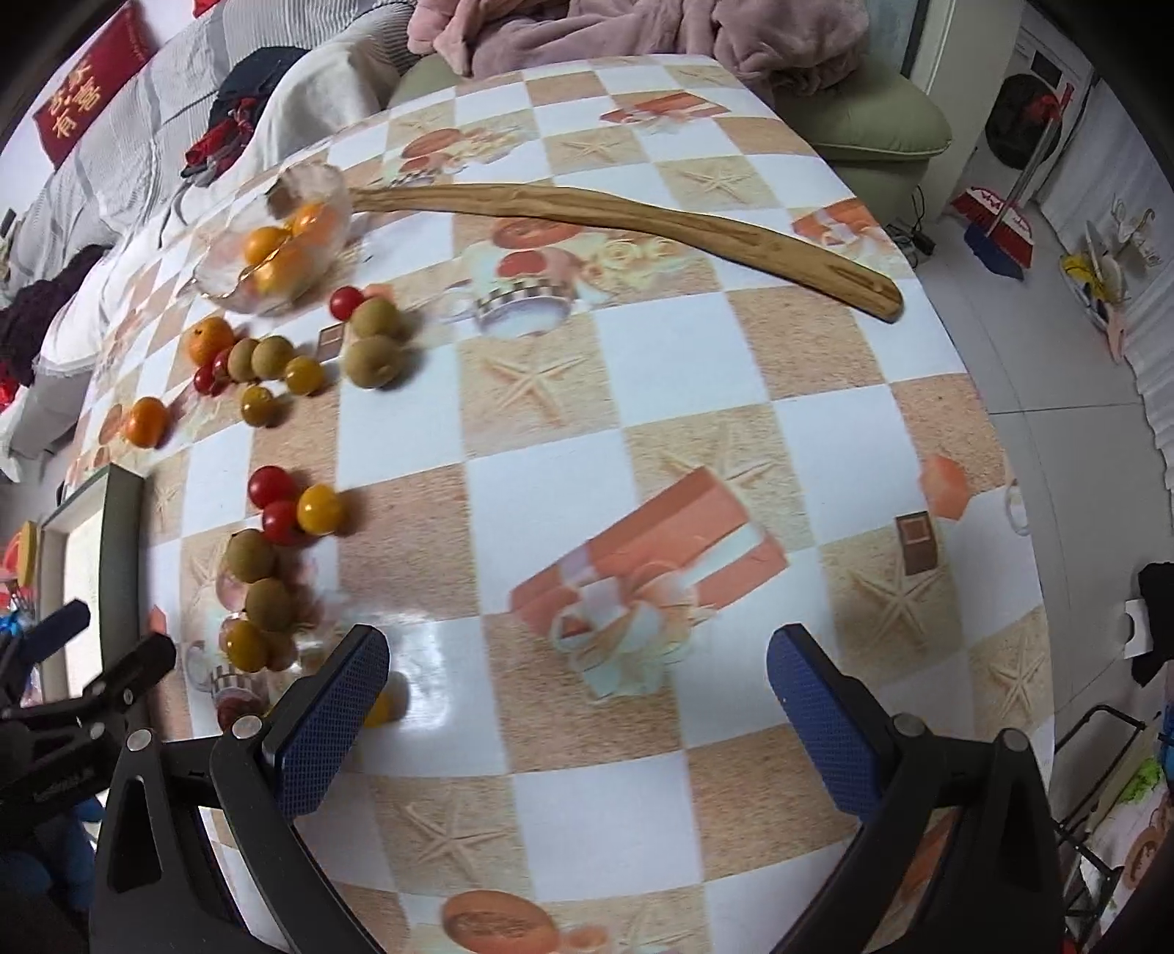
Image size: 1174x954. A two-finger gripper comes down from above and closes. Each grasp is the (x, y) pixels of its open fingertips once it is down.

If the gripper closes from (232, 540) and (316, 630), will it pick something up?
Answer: Yes

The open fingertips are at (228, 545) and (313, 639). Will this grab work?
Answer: Yes

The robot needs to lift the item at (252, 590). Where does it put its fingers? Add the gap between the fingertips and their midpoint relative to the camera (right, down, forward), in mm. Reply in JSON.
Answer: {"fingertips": [[225, 573], [322, 576]], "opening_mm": 72, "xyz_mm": [-146, 35, 175]}

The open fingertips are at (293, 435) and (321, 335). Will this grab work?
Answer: Yes

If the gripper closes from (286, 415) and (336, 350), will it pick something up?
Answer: Yes

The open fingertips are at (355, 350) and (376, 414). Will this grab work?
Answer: Yes

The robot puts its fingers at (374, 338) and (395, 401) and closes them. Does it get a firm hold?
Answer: Yes

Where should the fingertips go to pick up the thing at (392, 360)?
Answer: [[324, 407], [443, 335]]

